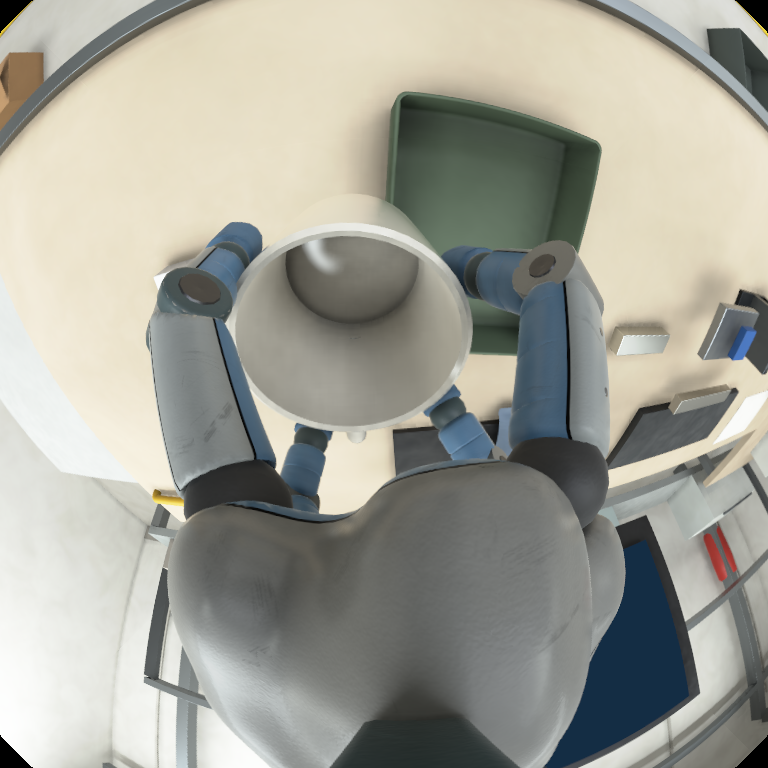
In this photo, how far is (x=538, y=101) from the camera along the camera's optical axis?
20.9 centimetres

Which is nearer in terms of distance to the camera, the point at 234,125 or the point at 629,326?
the point at 234,125

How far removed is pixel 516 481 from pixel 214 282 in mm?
84

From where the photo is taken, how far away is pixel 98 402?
0.46 metres

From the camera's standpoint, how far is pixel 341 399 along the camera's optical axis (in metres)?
0.15

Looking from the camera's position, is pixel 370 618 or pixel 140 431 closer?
pixel 370 618

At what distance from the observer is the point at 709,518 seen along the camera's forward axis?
1.21 meters

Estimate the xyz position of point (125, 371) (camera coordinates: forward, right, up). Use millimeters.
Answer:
(416, -450, 22)

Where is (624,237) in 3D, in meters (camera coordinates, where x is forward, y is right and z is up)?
(0.307, 0.329, 0.200)

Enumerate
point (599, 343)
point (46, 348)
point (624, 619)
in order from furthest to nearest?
point (46, 348) → point (624, 619) → point (599, 343)

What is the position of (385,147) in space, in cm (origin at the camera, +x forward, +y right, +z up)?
(25.4, 0.2, 23.9)

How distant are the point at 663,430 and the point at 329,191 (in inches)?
35.39

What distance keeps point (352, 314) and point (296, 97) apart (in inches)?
9.83

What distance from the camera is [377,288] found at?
183mm

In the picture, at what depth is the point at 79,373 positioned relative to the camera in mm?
408

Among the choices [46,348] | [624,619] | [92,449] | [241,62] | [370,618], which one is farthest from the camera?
[92,449]

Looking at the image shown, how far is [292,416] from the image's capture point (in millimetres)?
130

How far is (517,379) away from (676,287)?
570 mm

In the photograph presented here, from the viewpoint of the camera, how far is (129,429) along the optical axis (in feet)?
1.69

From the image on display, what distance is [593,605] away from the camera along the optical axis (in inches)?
1.53

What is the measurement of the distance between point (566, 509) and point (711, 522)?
2.89 metres

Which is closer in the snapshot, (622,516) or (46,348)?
(46,348)

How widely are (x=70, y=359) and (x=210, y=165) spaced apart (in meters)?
0.47
